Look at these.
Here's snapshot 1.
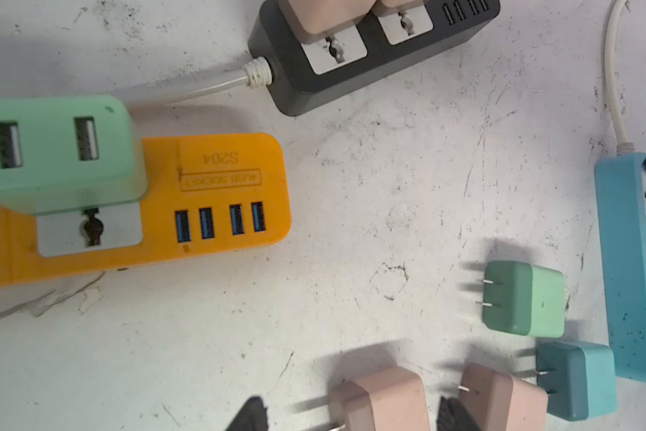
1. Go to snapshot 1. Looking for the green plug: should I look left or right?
Right
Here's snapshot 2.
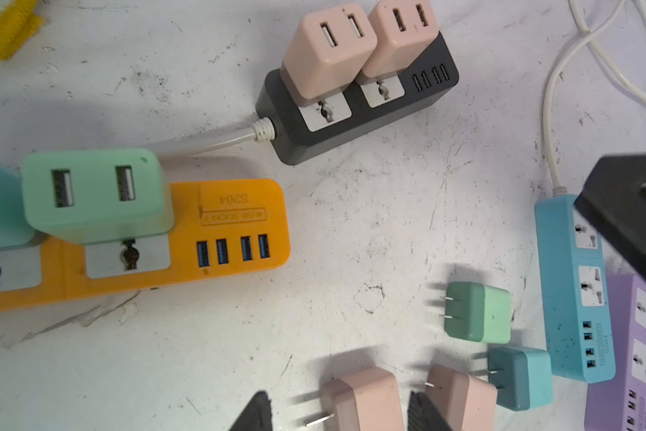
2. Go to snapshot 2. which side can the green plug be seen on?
Right
